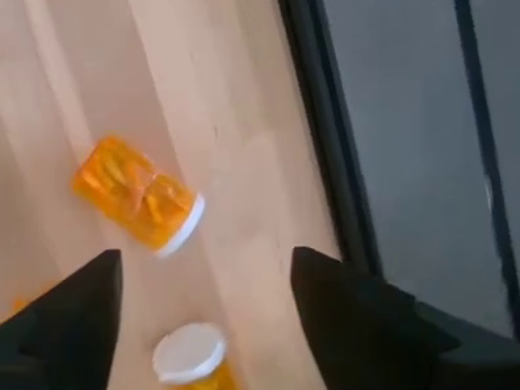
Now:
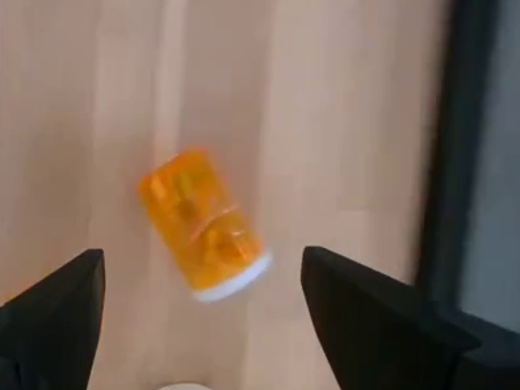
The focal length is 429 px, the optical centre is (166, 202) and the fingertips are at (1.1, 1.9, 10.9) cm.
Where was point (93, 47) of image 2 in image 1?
out of view
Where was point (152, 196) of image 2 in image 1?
[89, 187]
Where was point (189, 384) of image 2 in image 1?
[183, 325]
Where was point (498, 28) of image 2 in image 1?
out of view
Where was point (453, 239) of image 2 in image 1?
[339, 130]
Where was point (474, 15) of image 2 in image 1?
out of view
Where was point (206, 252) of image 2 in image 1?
[152, 216]
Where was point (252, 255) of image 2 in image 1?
[190, 203]
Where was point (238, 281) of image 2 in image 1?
[186, 229]
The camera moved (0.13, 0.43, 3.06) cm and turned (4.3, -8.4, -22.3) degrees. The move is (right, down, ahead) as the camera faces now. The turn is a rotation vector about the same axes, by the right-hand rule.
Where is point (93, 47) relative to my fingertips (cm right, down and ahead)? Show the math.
Match in image 1: out of view, so can't triangulate
Depth ≈ 21.7 cm
Right of the camera = (x - centre x) * depth / focal length = (93 - 166) * 21.7 / 429 = -3.7 cm
Down from the camera = (y - centre y) * depth / focal length = (47 - 202) * 21.7 / 429 = -7.8 cm
Offset = (right, down, depth) - fingertips = (-3.7, -7.8, 21.7) - (1.1, 1.9, 10.9) = (-4.8, -9.7, 10.8) cm
Would closing now pinch that exact spot? no
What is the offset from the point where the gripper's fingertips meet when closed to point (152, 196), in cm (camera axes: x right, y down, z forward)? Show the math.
Match in image 1: (89, 187)
Lens distortion: small
Without the rotation = (89, 187) rotated by (-4.3, 8.4, 22.3) degrees = (156, 203)
Shift in y = 203 - 196 = 7 px, too small to triangulate
Depth ≈ 22.4 cm
Right of the camera = (x - centre x) * depth / focal length = (152 - 166) * 22.4 / 429 = -0.7 cm
Down from the camera = (y - centre y) * depth / focal length = (196 - 202) * 22.4 / 429 = -0.3 cm
Offset = (right, down, depth) - fingertips = (-0.7, -0.3, 22.4) - (1.1, 1.9, 10.9) = (-1.8, -2.2, 11.5) cm
Would closing now pinch that exact spot? no
